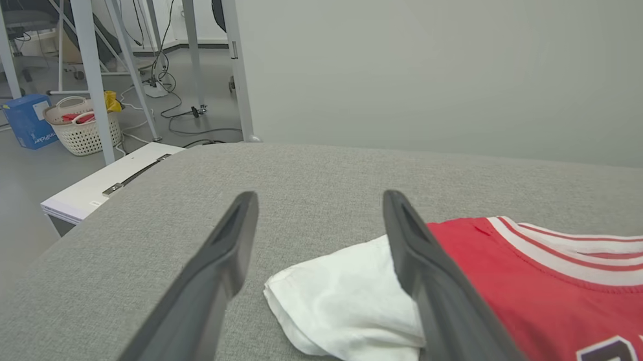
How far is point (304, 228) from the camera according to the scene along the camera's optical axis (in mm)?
288

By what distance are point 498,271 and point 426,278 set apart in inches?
7.14

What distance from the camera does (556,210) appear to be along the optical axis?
0.993 ft

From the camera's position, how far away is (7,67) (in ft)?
3.998

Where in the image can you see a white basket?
(81,128)

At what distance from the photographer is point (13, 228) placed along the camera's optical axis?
2.831ft

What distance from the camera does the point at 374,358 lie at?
191 mm

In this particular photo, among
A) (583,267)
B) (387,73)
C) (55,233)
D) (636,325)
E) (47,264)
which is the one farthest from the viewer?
(55,233)

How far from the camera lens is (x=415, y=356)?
191mm

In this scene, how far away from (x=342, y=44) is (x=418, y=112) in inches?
7.65

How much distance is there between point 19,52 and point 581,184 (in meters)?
3.053

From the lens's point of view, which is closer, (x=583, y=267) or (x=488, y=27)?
(x=583, y=267)

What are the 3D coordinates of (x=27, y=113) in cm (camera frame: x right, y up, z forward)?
(-120.3, 27.5, 119.8)

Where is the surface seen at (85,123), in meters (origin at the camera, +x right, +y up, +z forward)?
(-0.903, 0.220, 1.149)

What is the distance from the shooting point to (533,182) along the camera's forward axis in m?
0.350

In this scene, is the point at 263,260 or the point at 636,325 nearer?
the point at 636,325

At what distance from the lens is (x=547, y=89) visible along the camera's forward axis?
54.4 cm

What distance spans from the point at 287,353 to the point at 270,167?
9.21 inches

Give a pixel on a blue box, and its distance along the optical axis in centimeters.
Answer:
(28, 120), 120.7 centimeters
